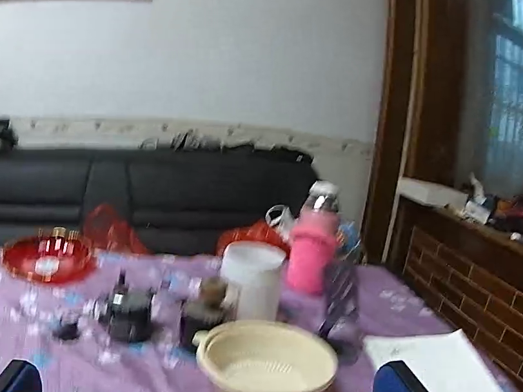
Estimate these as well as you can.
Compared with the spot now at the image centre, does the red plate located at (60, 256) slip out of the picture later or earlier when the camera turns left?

later

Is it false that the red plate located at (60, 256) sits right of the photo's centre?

yes

